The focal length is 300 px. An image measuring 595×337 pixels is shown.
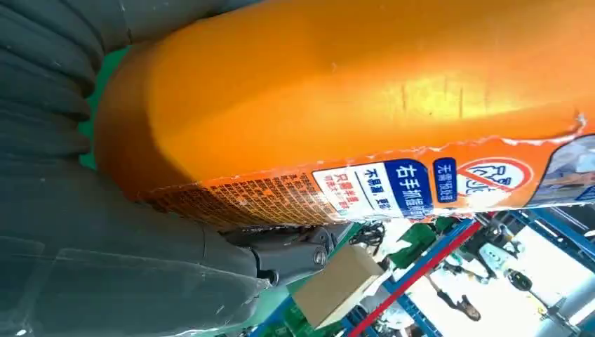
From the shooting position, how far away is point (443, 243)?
242.8cm

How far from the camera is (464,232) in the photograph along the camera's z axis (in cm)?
236.0
